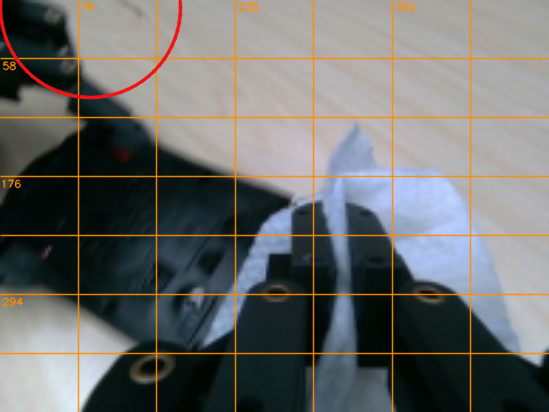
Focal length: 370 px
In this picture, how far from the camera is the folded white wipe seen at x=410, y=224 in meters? Around 0.117 meters.
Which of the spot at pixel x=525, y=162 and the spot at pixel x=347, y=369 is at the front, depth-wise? The spot at pixel x=347, y=369.
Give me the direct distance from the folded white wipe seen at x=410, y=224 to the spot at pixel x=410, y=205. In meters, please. Around 0.006 meters.
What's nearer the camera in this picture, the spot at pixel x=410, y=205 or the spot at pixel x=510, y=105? The spot at pixel x=410, y=205.
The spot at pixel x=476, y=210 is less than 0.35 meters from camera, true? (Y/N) Y.
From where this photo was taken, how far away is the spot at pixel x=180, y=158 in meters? Around 0.153 meters.
